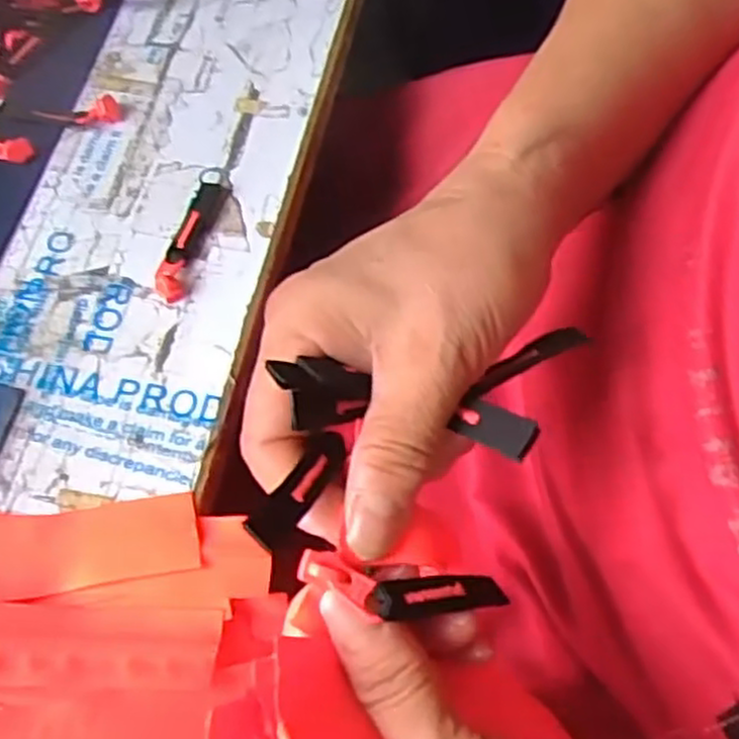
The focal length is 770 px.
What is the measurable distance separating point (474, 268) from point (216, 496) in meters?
0.161

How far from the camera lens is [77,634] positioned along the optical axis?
289mm

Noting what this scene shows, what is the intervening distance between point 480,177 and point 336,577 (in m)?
0.128

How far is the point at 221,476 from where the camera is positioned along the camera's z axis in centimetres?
32.8

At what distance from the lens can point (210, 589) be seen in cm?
30.4

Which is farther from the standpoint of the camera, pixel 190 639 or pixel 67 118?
pixel 67 118

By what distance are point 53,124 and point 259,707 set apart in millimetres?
324

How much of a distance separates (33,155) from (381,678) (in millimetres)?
318

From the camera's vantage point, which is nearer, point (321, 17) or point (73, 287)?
point (73, 287)

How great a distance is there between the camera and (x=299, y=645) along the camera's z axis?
0.210 meters

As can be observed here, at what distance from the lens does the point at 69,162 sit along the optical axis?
39.5cm

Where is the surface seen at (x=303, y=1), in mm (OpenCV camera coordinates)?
(-37, -209, 437)

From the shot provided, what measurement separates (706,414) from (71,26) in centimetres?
38.9

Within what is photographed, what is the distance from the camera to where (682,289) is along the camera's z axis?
25.8 cm

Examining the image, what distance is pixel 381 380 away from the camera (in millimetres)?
225

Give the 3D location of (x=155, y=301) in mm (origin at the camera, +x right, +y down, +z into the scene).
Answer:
(-100, -32, 359)

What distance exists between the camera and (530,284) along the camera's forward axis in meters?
0.229

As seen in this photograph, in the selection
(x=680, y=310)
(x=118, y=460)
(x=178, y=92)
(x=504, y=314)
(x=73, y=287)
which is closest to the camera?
(x=504, y=314)

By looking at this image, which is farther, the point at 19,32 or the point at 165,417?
the point at 19,32

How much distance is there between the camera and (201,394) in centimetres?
34.0

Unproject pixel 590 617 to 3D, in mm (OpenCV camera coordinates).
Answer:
(86, 96, 298)

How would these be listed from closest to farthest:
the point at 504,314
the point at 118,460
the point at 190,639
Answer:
the point at 504,314 < the point at 190,639 < the point at 118,460
